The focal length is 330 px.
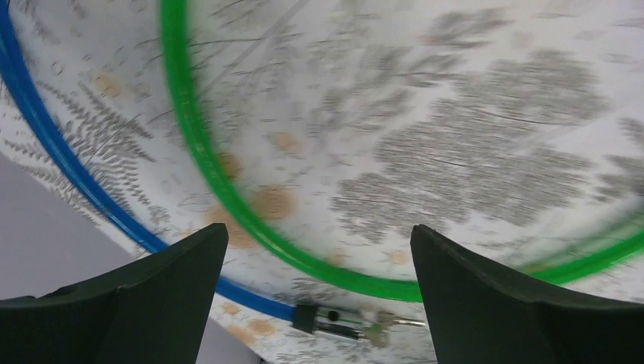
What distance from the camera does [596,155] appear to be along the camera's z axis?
16.6cm

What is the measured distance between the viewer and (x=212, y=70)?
0.172 m

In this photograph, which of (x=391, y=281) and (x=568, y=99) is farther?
(x=391, y=281)

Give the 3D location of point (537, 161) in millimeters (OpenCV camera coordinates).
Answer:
(115, -13, 174)

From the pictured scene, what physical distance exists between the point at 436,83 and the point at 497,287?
0.110 m

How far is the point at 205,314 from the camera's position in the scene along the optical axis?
0.396 ft

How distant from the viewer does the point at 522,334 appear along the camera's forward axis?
66 millimetres

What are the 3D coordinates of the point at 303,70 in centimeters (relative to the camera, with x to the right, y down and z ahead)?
(-1.0, -5.8, 16.5)

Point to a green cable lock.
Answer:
[205, 152]

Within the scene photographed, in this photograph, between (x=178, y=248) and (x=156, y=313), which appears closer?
(x=156, y=313)

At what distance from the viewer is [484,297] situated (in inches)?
3.20

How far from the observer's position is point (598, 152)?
165mm

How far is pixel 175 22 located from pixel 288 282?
0.673ft

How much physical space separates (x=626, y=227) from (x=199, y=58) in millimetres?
259

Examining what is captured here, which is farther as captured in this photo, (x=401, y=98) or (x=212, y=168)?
(x=212, y=168)

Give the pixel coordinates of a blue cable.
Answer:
[61,159]

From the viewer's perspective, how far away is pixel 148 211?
0.251m

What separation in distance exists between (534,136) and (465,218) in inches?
2.46

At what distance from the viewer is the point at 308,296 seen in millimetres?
284
